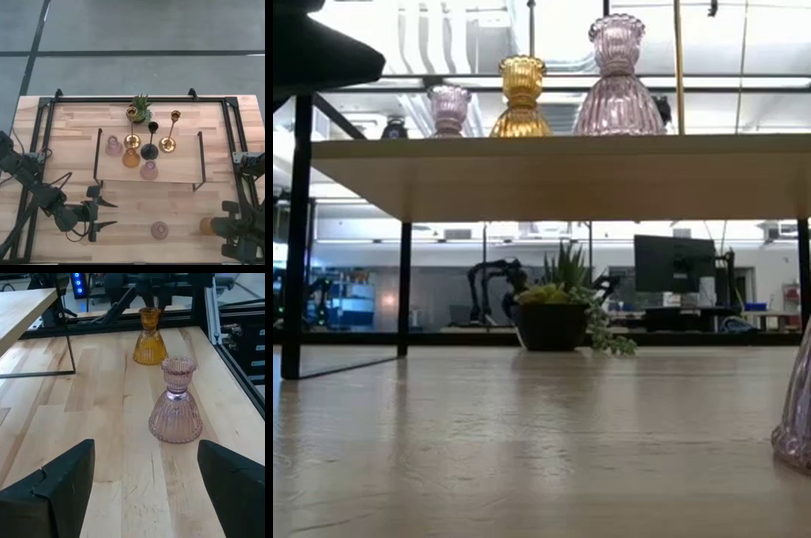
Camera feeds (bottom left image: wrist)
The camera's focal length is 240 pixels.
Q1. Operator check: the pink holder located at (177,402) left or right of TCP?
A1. right

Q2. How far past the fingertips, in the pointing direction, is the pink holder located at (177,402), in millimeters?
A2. 169

